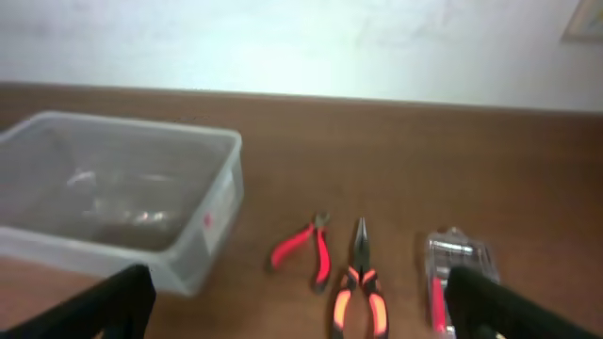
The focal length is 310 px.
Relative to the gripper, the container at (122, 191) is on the left.
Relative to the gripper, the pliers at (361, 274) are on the right.
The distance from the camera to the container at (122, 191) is 44.8 cm.
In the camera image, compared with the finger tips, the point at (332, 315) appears lower.
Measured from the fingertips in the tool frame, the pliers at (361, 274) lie 6.7 cm to the right, 17.2 cm down and 18.3 cm forward.
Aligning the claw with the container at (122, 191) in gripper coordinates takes 26.2 cm to the left and 14.6 cm down.
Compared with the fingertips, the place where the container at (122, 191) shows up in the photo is higher.
